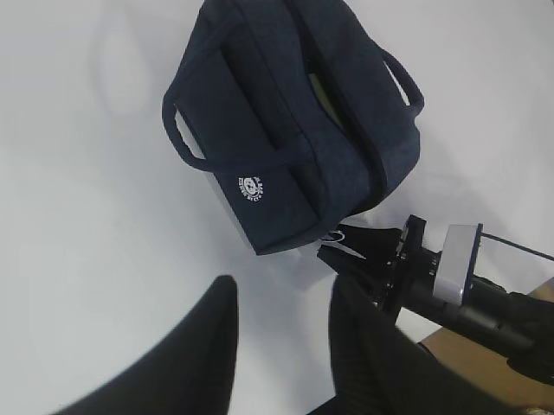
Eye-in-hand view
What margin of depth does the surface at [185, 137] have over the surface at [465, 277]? Roughly 0.171 m.
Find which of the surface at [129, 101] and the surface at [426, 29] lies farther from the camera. Farther: the surface at [426, 29]
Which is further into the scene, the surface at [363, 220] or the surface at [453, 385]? The surface at [363, 220], I'd say.
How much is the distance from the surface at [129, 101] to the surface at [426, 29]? About 0.478 m, straight-line.
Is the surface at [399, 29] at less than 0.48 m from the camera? no
